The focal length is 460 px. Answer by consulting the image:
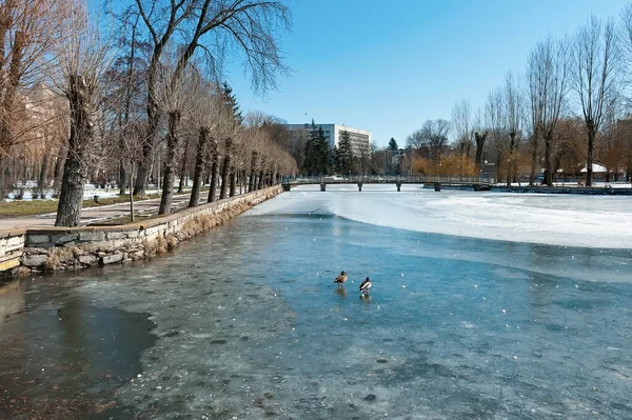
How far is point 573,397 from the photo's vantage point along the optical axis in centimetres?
400

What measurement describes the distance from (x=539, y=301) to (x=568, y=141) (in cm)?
5816

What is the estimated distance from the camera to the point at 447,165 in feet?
222

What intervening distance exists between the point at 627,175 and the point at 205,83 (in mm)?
66942

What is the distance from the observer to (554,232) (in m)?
15.8

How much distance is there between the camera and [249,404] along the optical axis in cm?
387

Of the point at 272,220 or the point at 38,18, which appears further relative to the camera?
the point at 272,220

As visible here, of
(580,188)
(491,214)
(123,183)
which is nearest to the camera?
(491,214)

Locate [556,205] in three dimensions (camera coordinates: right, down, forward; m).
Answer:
(15.06, -0.26, 28.84)

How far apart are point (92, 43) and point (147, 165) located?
1143 centimetres

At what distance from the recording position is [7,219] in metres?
15.3

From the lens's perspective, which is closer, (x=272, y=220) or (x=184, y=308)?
(x=184, y=308)

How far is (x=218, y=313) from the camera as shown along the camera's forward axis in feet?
21.9

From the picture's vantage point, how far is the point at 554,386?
4.22 metres

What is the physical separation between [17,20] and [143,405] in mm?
11074

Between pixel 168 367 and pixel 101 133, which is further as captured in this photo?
pixel 101 133

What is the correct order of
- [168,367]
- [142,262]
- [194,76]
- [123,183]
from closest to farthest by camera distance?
[168,367] < [142,262] < [194,76] < [123,183]

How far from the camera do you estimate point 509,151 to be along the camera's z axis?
184 ft

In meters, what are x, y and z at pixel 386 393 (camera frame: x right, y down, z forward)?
(0.62, 1.63, 4.10)

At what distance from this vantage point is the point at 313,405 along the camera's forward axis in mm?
3848

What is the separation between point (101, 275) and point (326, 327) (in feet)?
18.4

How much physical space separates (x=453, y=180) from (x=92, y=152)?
57.0m

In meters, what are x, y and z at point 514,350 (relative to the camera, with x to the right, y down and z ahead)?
(2.23, 1.58, 5.18)
